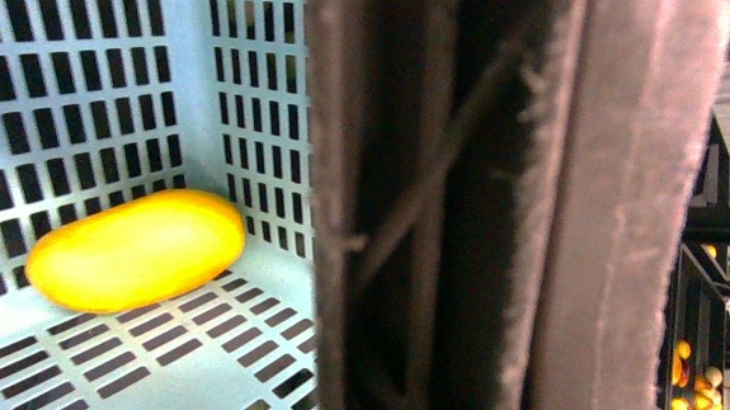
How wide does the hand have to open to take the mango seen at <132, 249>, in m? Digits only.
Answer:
0.059
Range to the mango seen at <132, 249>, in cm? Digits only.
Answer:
26.9
